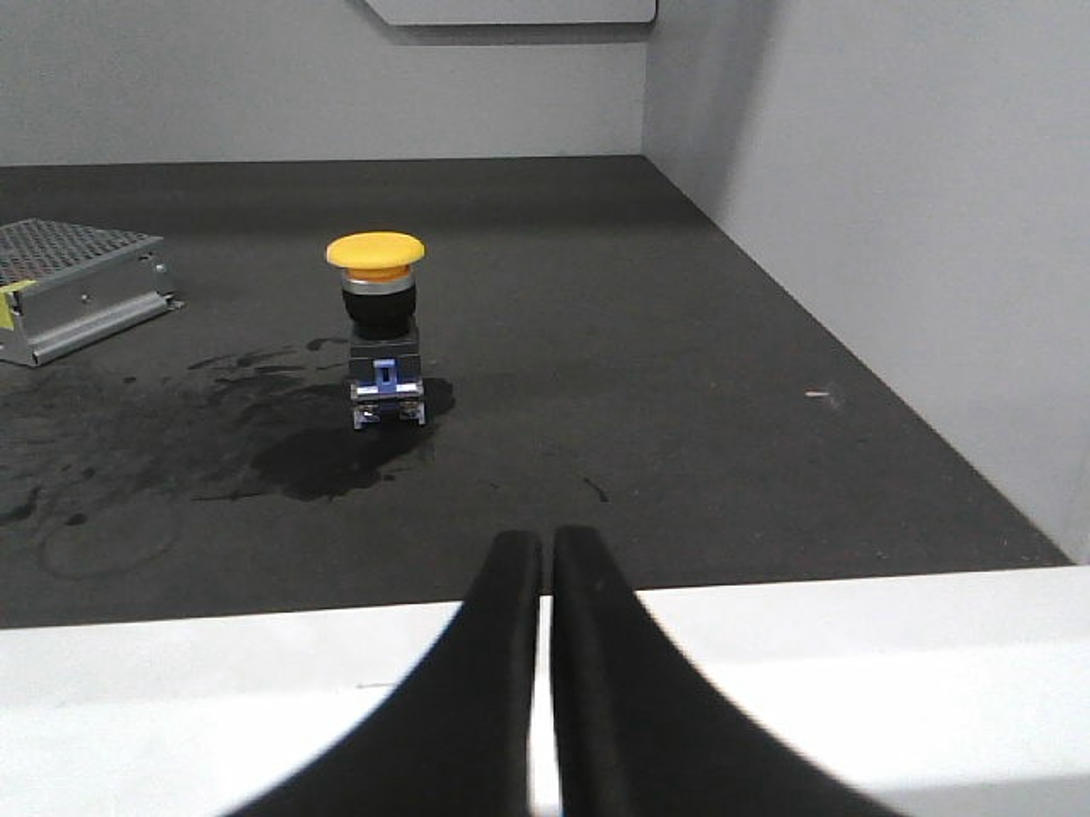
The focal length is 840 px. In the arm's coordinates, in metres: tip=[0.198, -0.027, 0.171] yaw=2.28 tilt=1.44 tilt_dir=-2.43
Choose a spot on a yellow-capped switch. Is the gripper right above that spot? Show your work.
Yellow-capped switch: at (377, 332)
Where the gripper would land: below the picture
Gap right in the picture ≈ -0.064 m
Gap up in the picture ≈ 0.217 m
Picture right, in the arm's axes = (cos(yaw), sin(yaw)) = (cos(2.28), sin(2.28)) = (-0.651, 0.759)
Picture up, in the arm's axes = (-sin(yaw), cos(yaw)) = (-0.759, -0.651)
Move = gap right · picture right + gap up · picture up = -0.064 · (-0.651, 0.759) + 0.217 · (-0.759, -0.651) = (-0.123, -0.190) m
Target = tip + move = (0.198, -0.027) + (-0.123, -0.190) = (0.075, -0.217) m
Distance to move = √((-0.123)² + (-0.190)²) = 0.226 m
Lined up (within 0.02 m)? 0.226 ≥ 0.02, so no
